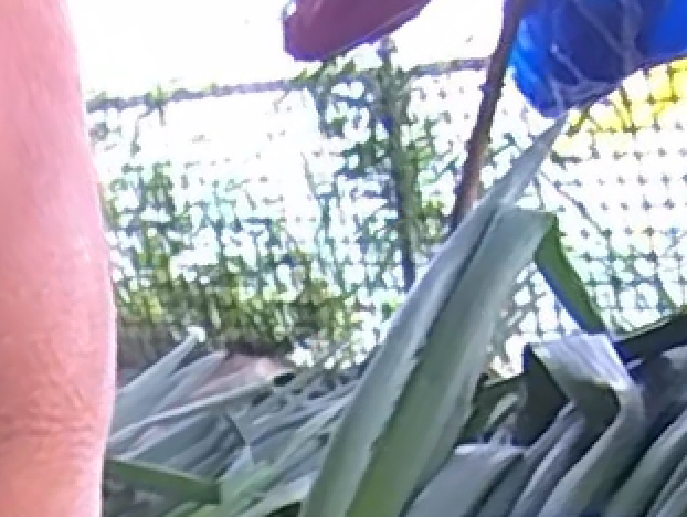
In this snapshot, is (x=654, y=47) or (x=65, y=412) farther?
(x=654, y=47)

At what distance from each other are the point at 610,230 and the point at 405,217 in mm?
334

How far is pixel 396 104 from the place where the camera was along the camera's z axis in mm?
1944

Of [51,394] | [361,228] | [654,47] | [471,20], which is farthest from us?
[361,228]

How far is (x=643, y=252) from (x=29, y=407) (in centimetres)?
168.1

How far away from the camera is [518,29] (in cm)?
171.6

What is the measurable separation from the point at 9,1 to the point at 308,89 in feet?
5.908

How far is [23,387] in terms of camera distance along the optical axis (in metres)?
0.215

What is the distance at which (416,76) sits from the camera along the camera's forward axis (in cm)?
191.0

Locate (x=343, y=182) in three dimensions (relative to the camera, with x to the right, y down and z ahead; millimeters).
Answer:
(0, -124, 2039)

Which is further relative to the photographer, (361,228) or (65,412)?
(361,228)

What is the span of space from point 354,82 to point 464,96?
0.206m

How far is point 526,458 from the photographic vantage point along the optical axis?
618 millimetres

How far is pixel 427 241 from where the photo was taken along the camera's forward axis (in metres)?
1.971

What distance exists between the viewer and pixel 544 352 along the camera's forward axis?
647mm

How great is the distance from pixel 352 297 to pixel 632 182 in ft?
1.735

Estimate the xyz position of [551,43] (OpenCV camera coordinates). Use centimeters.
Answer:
(27.5, -28.5, 165.5)

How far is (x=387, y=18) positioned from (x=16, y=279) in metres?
1.585

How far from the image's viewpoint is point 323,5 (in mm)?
1852

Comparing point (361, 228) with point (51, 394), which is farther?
point (361, 228)

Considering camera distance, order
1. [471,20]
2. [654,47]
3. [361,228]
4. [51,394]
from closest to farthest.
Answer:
1. [51,394]
2. [654,47]
3. [471,20]
4. [361,228]

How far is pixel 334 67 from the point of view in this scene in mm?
1956

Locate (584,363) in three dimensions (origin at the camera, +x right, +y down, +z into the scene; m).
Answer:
(0.118, 0.051, 0.616)
